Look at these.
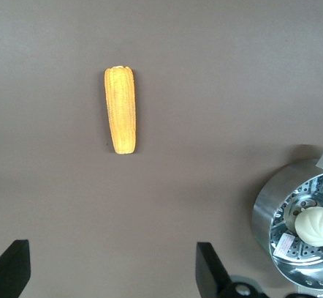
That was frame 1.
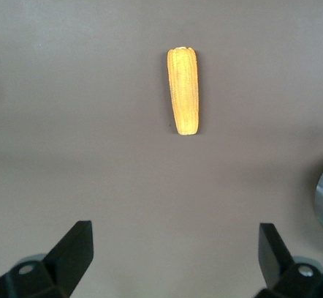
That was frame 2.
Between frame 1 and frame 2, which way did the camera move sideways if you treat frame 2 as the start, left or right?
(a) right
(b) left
(a) right
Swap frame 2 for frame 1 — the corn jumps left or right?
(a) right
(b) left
(b) left
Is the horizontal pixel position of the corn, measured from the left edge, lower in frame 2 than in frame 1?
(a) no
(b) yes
(a) no
